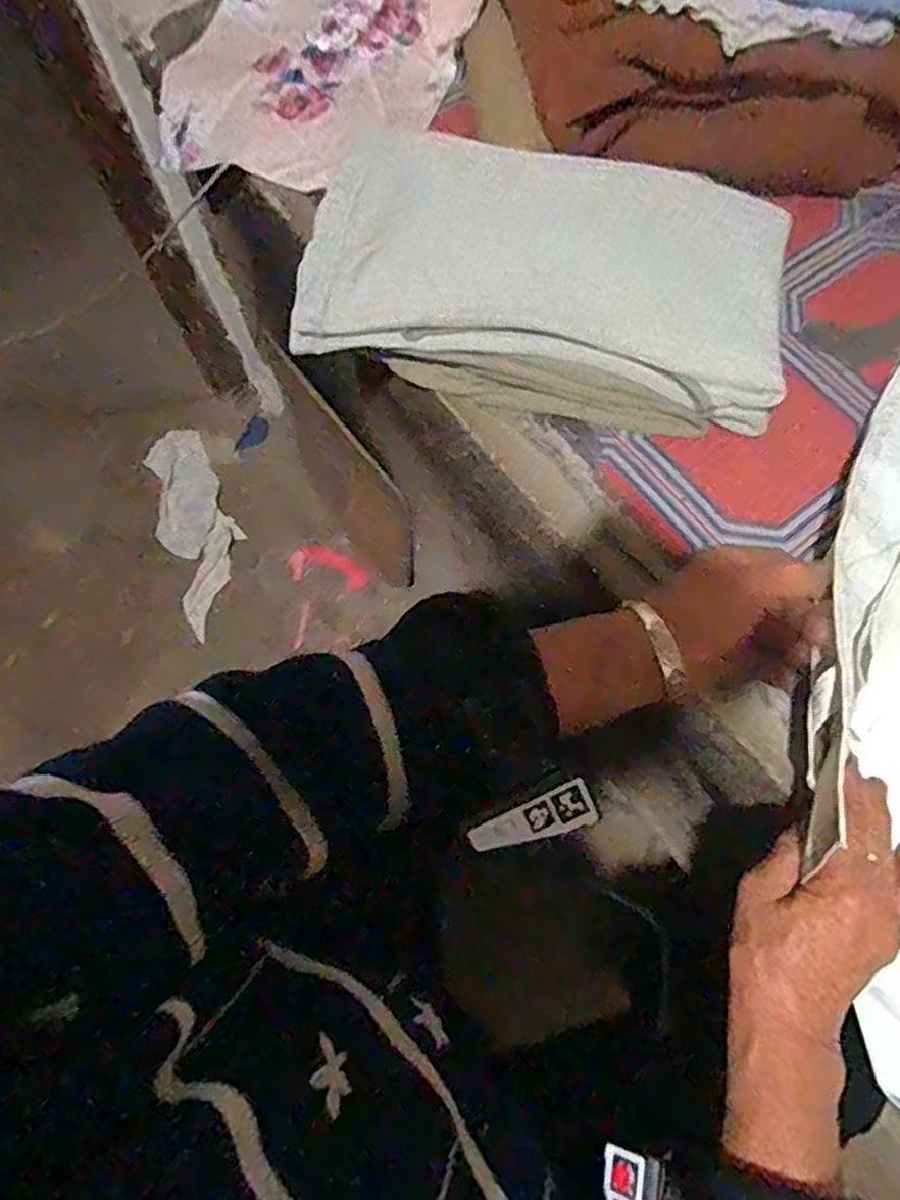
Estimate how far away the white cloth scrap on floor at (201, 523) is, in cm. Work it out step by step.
Edges: (142, 461), (205, 640)
Real span ≈ 29.8 cm
Apparent span = sqrt((205 - 142)^2 + (640 - 461)^2) = 190 px
Focal length ≈ 710 px
Depth = focal length * real span / apparent span = 710 * 29.8 / 190 = 111.4 cm
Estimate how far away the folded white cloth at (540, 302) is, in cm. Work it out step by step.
Edges: (305, 245), (781, 324)
Real span ≈ 34.1 cm
Apparent span = sqrt((781 - 305)^2 + (324 - 245)^2) = 483 px
Depth = focal length * real span / apparent span = 710 * 34.1 / 483 = 50.1 cm
